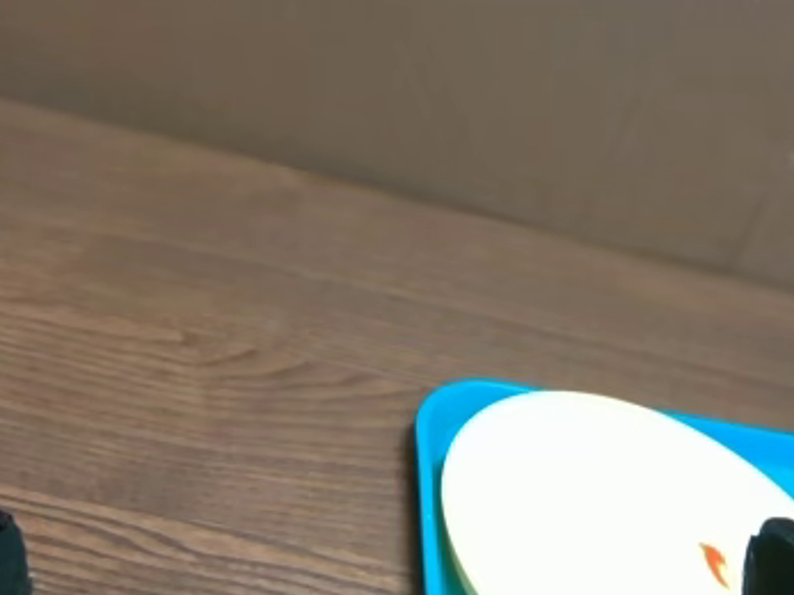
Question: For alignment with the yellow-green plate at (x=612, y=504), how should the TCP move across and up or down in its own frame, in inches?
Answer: 4.2 in right / 6.8 in down

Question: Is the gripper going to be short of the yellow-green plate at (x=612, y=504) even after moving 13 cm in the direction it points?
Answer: yes

